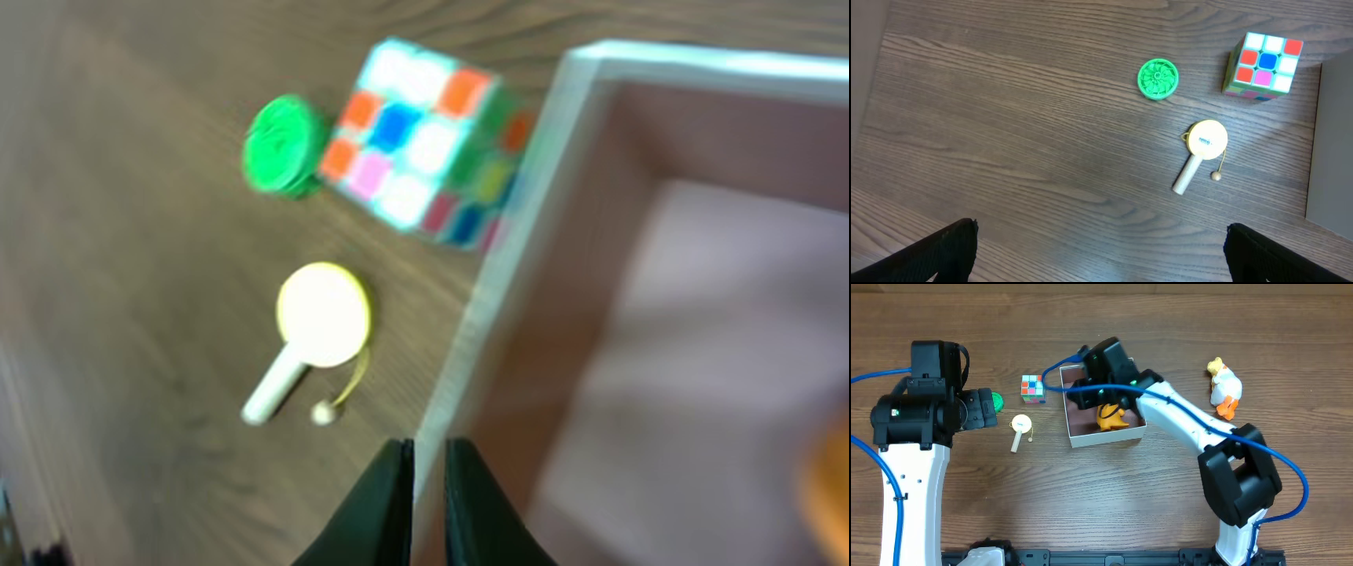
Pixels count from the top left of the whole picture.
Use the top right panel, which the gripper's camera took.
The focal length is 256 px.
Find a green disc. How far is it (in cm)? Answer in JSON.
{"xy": [1157, 78], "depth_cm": 32.3}
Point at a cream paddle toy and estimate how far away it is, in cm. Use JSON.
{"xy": [1201, 149], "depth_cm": 31.6}
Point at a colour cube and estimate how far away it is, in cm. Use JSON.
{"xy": [1264, 65], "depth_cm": 26.7}
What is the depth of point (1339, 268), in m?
0.298
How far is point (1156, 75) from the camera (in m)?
0.323
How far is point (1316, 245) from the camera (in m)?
0.303
